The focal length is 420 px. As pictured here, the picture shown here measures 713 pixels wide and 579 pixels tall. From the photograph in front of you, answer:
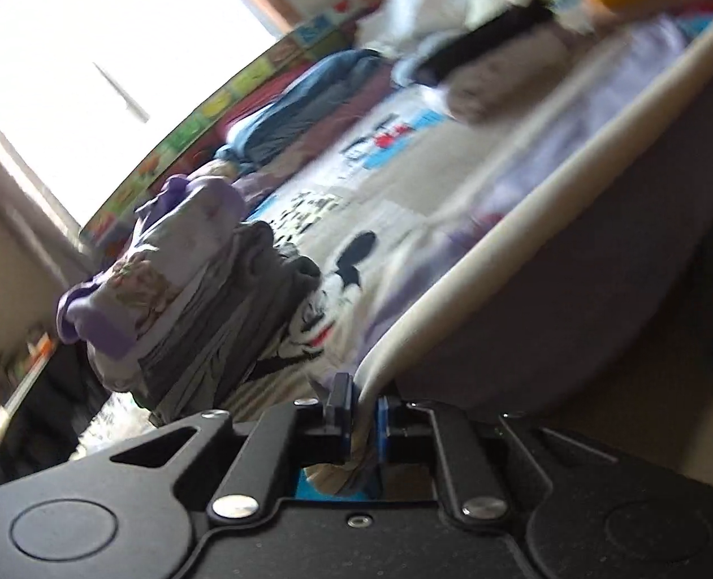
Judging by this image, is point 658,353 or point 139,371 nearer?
point 658,353

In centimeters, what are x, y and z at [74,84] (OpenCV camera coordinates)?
(-121.7, -87.7, 135.6)

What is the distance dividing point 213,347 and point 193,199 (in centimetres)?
15.2

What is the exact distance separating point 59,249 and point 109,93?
69.0 cm

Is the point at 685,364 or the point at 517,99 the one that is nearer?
the point at 685,364

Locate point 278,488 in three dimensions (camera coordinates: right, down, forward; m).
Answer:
(-0.014, 0.035, 0.067)

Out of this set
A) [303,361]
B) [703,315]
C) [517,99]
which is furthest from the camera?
[517,99]

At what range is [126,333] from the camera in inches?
13.05

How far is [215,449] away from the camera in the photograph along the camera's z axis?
81mm

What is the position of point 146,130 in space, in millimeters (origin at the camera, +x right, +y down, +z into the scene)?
(-880, -662, 1525)

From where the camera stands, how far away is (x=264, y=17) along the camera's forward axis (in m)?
1.52

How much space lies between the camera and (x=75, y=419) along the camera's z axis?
1390mm

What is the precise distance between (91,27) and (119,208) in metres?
0.87

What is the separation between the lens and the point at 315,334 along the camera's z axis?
1.256ft

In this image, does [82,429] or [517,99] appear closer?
[517,99]

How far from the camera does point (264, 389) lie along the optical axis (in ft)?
1.23

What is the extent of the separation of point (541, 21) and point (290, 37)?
1332 mm

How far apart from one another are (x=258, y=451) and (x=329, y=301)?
0.34m

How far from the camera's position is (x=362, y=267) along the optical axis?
1.363ft

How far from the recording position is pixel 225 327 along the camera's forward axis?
1.413ft

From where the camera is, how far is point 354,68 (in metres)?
1.21

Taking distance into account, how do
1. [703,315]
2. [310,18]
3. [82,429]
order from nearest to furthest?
1. [703,315]
2. [82,429]
3. [310,18]

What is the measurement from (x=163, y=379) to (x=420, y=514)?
39.8 cm
